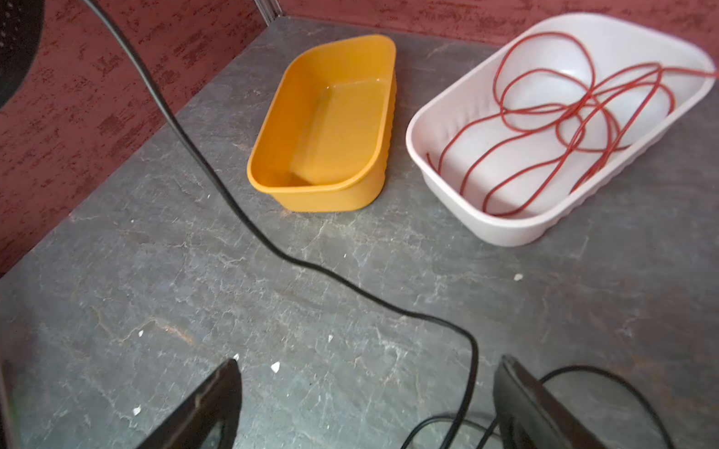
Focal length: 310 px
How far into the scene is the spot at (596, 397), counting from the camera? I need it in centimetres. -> 22.8 centimetres
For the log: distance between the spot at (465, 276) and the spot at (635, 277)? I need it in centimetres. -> 13.2 centimetres
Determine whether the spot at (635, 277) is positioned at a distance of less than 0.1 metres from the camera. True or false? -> false
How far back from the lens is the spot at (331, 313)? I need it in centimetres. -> 31.8 centimetres
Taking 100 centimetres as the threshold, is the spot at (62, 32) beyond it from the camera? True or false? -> false
